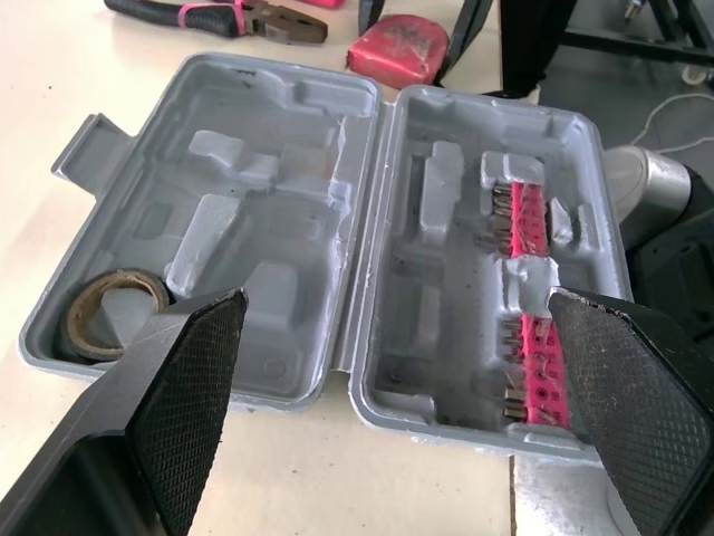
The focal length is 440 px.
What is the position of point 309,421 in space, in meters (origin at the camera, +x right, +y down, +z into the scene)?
(-0.018, 0.061, 0.174)

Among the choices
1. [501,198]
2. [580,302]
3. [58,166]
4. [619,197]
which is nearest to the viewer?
[580,302]

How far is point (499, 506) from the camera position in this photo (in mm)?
163

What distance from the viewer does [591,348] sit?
8.5 centimetres

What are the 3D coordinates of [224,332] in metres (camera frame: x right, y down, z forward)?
(-0.026, 0.013, 0.088)

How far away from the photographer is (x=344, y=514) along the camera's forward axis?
0.519 ft

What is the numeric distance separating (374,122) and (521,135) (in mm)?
90

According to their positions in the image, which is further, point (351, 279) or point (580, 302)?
point (351, 279)

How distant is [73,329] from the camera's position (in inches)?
6.82

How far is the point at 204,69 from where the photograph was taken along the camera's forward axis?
10.36 inches

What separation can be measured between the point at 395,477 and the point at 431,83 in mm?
237

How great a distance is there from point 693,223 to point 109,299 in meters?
0.333

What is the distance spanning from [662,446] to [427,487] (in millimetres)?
117

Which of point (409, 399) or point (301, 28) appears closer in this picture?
point (409, 399)

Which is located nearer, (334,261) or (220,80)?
(334,261)

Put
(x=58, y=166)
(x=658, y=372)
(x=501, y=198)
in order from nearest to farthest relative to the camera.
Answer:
(x=658, y=372)
(x=58, y=166)
(x=501, y=198)

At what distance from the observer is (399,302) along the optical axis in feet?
0.646

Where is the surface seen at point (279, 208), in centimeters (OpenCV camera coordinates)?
(-3.8, -3.0, 22.5)

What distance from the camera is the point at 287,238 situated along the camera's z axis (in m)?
0.216

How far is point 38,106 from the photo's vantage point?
0.255 metres

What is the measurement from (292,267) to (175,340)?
13.7 centimetres

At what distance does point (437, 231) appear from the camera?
211mm

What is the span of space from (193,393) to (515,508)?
0.473 feet
